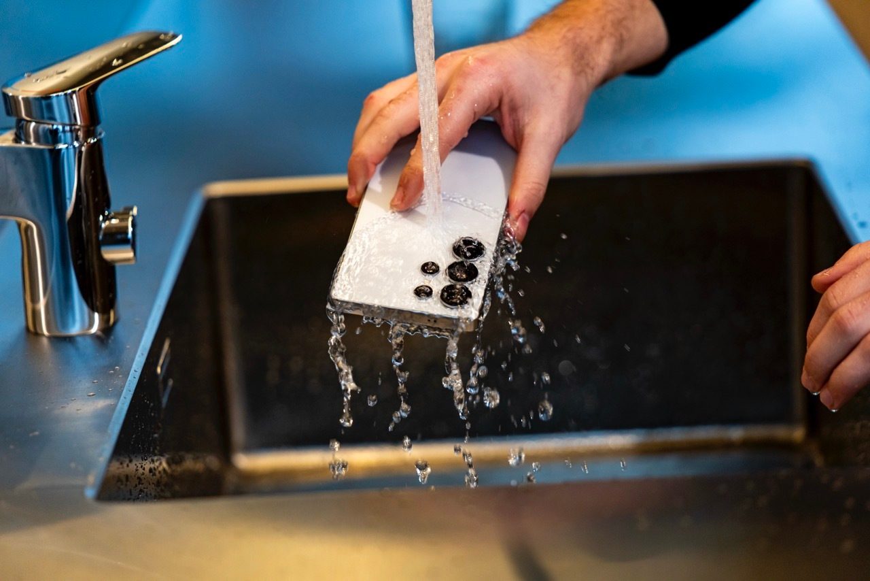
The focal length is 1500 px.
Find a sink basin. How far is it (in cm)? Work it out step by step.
Position in the image: (600, 296)
Edges: (125, 390), (814, 301)
Size in the image = sqrt((814 - 125)^2 + (390 - 301)^2) = 695 px
Physical size ≈ 41.0 cm
Depth = focal length * physical size / size in the image = 1500 * 41.0 / 695 = 88.5 cm
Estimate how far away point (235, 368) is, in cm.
87.6
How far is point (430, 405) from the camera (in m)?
0.88
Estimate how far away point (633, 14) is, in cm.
91.5
